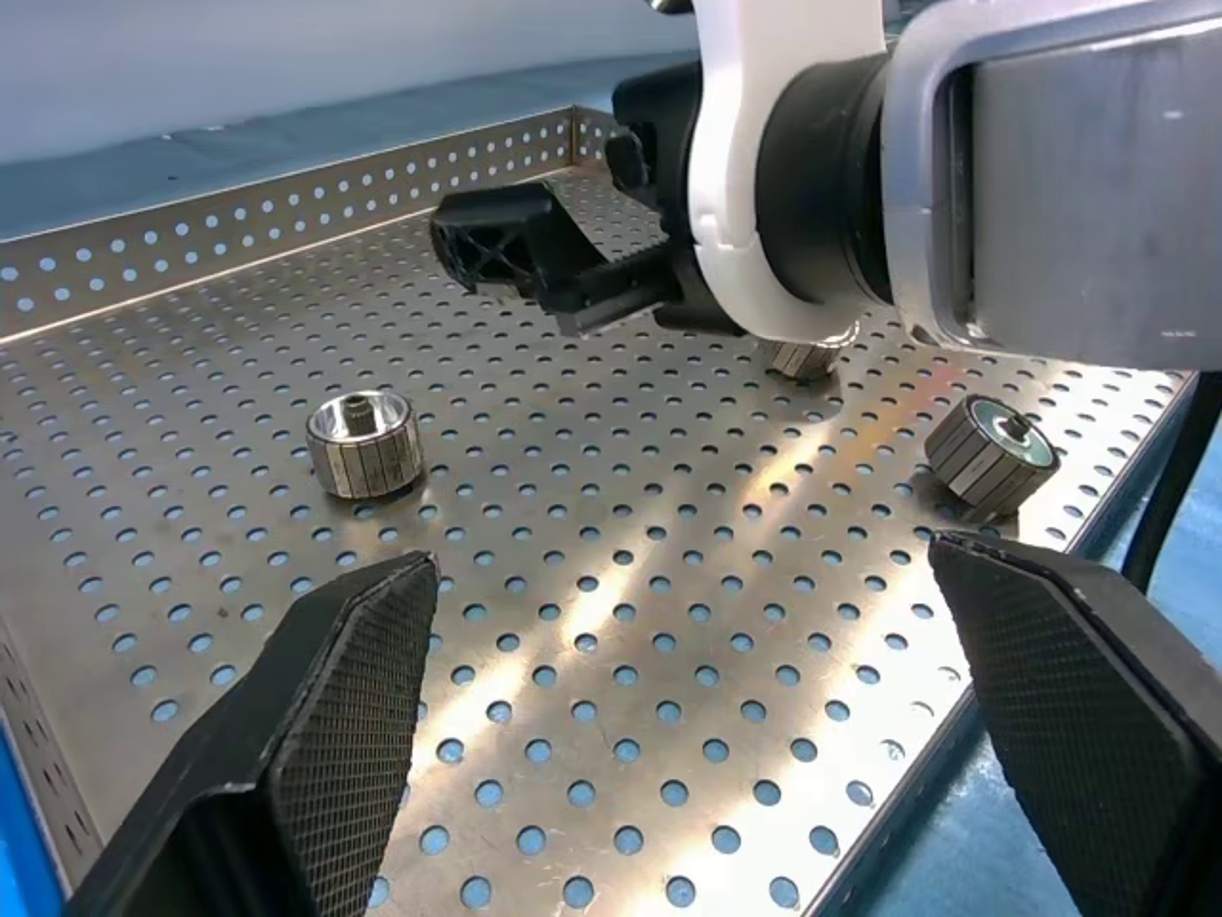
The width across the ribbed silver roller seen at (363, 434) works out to 35 mm.
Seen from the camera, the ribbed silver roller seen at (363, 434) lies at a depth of 264 mm.
